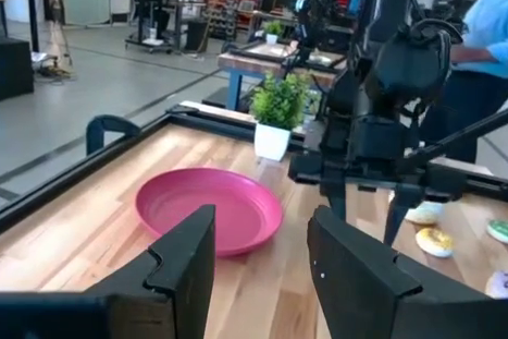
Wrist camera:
Is the red plate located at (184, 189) to the gripper's left or to its right? -> left
Compute the distance along the gripper's forward axis from the finger tips to the red plate. Use centimetres. -> 39.4
